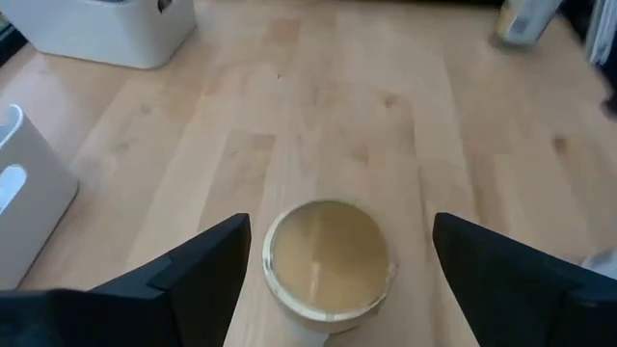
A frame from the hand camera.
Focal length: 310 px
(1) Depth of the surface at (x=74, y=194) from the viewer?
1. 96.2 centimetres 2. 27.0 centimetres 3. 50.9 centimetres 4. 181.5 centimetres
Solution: 2
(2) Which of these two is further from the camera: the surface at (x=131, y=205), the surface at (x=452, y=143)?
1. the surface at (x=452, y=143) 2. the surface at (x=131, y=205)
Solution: 1
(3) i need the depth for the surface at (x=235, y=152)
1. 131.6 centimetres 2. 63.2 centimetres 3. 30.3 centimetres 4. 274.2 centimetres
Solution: 3
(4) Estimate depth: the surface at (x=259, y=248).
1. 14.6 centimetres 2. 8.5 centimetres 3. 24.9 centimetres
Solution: 3
